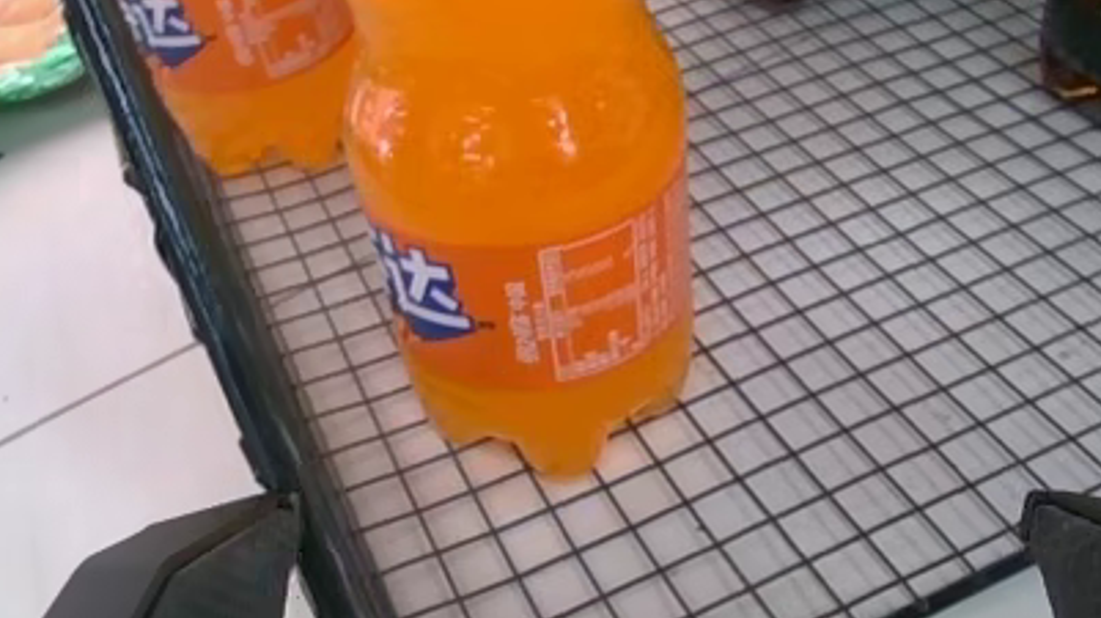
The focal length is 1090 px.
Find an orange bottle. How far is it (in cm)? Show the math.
Position in the image: (509, 146)
Edges: (345, 128), (685, 103)
Apparent size = sqrt((685 - 345)^2 + (128 - 103)^2) = 341 px
True size ≈ 5.9 cm
Distance from the camera = focal length * true size / apparent size = 1090 * 5.9 / 341 = 18.9 cm
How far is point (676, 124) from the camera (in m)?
0.191
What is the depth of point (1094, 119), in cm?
29.6
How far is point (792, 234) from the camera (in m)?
0.278
